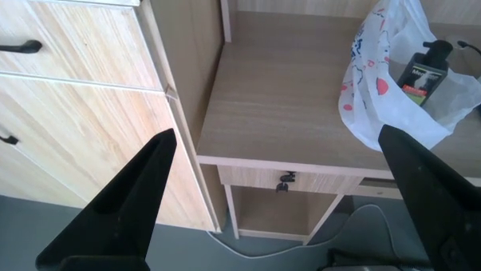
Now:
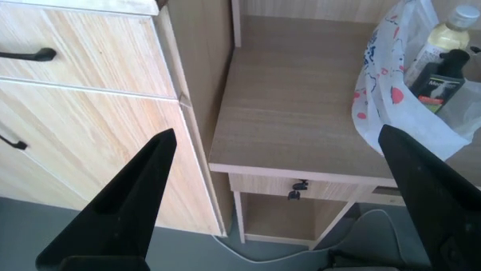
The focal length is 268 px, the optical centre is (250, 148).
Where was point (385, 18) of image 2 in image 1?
[372, 12]
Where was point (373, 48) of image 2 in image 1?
[360, 41]
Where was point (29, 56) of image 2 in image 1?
[14, 48]
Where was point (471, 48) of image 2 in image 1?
[458, 42]
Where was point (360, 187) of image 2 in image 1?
[347, 179]
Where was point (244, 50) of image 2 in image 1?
[234, 45]
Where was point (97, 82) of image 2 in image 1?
[84, 75]
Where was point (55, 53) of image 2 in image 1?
[41, 45]
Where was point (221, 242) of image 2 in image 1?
[215, 238]
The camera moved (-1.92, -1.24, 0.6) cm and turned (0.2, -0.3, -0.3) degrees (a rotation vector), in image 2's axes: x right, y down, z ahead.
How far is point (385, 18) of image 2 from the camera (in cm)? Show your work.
In image 1: (372, 12)
Lens distortion: small
With the camera's turn undone = (372, 12) rotated by (-0.2, 0.3, 0.3) degrees = (374, 13)
Parallax in x = 374 − 385 = -11 px
Pixels from centre = 374 − 250 = 124 px
Depth = (focal length × move right − pixels from centre × move ahead) / parallax = (268 × (-1.92) − 124 × 0.6) / (-11) = (-514.56 − 74.4) / (-11) = -588.96 / (-11) = 53.5 cm
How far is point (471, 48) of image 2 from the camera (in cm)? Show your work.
In image 1: (458, 42)
Lens distortion: small
With the camera's turn undone = (458, 42) rotated by (-0.2, 0.3, 0.3) degrees = (461, 44)
Parallax in x = 461 − 471 = -10 px
Pixels from centre = 461 − 250 = 211 px
Depth = (focal length × move right − pixels from centre × move ahead) / parallax = (268 × (-1.92) − 211 × 0.6) / (-10) = (-514.56 − 126.6) / (-10) = -641.16 / (-10) = 64.1 cm
